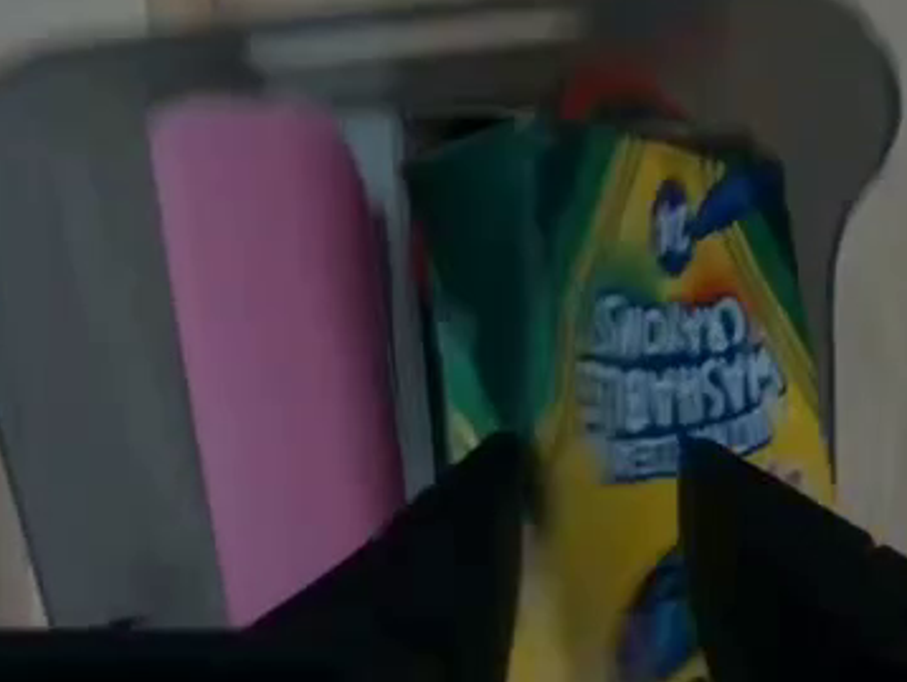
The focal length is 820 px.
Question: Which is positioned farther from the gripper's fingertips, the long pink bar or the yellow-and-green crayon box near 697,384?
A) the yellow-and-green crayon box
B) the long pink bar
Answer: B)

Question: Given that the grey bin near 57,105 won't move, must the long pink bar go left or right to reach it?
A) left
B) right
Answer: A)

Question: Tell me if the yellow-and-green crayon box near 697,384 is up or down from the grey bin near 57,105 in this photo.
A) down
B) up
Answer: A)

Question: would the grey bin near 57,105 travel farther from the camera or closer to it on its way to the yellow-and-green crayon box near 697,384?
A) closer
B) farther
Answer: A)

